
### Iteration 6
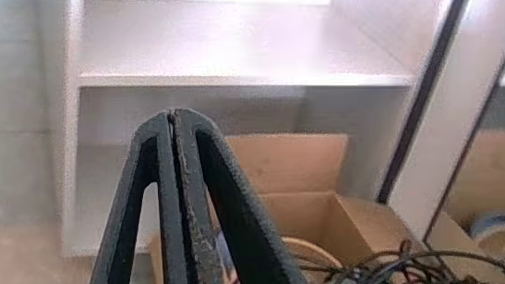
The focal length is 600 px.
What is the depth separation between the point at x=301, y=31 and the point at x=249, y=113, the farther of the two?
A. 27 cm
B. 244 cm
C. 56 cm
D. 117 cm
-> A.
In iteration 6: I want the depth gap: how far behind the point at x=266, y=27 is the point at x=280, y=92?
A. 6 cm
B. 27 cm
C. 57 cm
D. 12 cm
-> B.

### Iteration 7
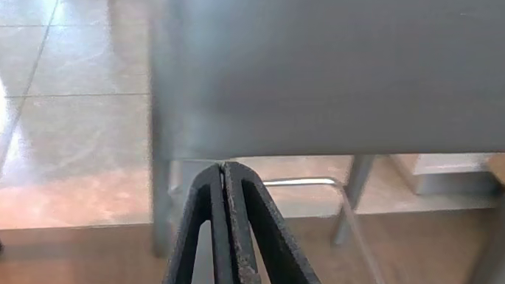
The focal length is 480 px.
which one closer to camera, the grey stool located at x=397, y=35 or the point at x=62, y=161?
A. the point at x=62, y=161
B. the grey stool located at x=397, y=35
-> B.
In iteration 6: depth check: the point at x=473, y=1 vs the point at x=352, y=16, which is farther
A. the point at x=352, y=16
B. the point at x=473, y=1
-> A.
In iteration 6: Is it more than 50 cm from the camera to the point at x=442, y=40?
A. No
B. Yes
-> B.
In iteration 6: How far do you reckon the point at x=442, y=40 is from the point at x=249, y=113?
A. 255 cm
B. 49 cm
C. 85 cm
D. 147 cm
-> B.
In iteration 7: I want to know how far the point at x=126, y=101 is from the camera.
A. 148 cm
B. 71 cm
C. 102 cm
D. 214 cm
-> A.
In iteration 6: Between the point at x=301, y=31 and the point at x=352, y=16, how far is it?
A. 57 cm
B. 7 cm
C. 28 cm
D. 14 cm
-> D.
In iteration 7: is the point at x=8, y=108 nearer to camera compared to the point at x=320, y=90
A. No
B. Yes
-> A.
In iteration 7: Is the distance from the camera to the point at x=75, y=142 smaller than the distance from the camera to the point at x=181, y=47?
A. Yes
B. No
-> B.
